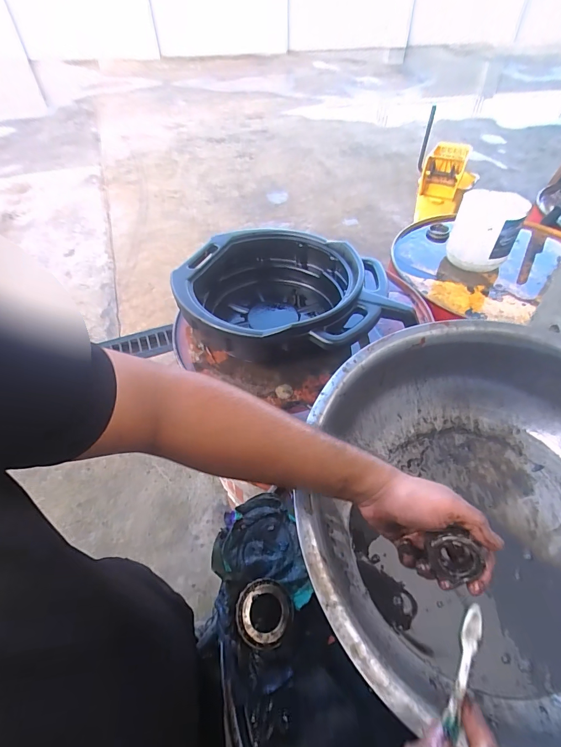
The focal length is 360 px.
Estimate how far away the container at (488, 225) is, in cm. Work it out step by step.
Endpoints: (501, 191), (464, 270)
Real size ≈ 23.0 cm
Apparent size = √((501 - 464)² + (270 - 191)²) = 87 px
Depth = focal length × real size / apparent size = 360 × 23.0 / 87 = 95.2 cm
